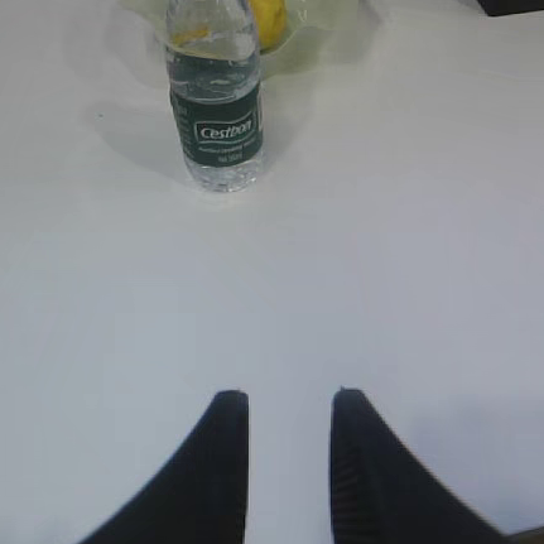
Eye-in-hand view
How far past the fingertips, in the pointing direction, is the bottle at 213,46? No need to be exact. Answer: ~0.29 m
The bottle at 213,46: left or right of the hand? Answer: left
In the wrist cam, what up/down offset separates the end effector's pointing axis from the bottle at 213,46? No need to be exact. Answer: up 0.07 m
